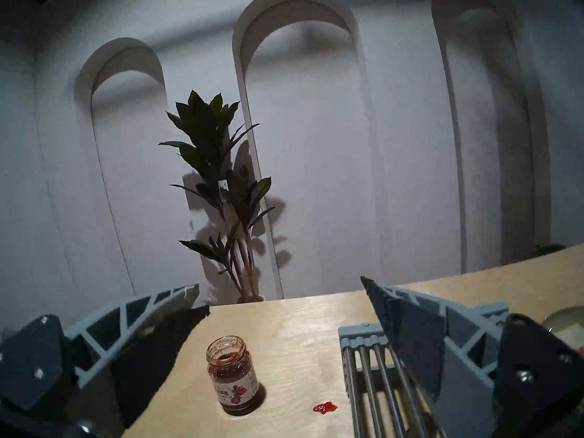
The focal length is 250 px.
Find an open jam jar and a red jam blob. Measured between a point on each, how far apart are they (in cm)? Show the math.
Open jam jar: at (232, 376), depth ~ 28.3 cm
Red jam blob: at (324, 408), depth ~ 28.9 cm
Gap in the image plane ~ 12.1 cm
Depth gap = 28.9 - 28.3 = 0.6 cm
Total distance = sqrt(gap in the image plane**2 + depth gap**2) = sqrt(12.1**2 + 0.6**2) = 12.1 cm
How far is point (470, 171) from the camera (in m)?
1.695
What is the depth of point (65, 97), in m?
1.625
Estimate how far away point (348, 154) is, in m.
1.743
